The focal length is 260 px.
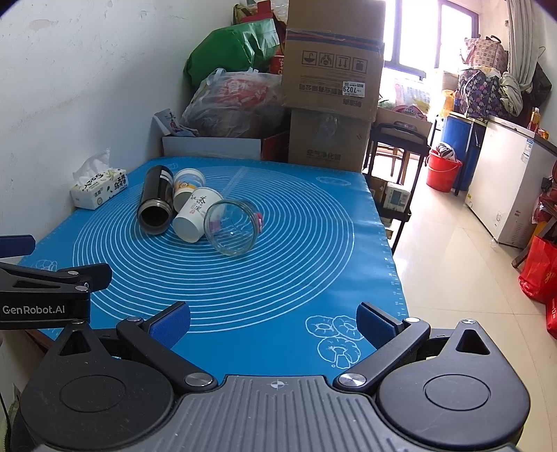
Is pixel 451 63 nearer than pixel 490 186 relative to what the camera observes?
No

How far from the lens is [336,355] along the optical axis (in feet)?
0.833

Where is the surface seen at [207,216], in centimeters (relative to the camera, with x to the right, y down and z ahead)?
(-11.0, -4.1, 39.1)

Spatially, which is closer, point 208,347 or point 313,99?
point 208,347

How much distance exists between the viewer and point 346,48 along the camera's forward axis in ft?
1.644

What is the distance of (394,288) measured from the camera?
0.341 m

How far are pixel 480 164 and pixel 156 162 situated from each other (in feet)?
7.535

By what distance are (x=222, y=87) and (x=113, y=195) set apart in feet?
1.639

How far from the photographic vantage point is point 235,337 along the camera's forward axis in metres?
0.268

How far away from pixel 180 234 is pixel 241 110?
53.4cm

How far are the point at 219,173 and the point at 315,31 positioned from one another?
0.465 metres

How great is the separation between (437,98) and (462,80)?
0.364 meters

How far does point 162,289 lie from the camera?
0.318 meters

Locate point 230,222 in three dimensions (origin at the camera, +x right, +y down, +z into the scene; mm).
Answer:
(-87, -39, 461)

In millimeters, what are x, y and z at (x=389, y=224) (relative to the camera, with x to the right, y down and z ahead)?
(440, -74, 967)

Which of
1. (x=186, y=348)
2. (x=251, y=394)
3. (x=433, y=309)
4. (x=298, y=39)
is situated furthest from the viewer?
(x=433, y=309)

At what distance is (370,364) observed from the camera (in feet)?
0.211

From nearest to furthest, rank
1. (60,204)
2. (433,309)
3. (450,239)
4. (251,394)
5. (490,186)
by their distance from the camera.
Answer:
1. (251,394)
2. (60,204)
3. (433,309)
4. (450,239)
5. (490,186)

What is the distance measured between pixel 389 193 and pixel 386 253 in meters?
0.490

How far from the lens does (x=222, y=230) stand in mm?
437

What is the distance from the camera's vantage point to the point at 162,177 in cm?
48.0

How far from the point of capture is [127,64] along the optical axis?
51.6 centimetres
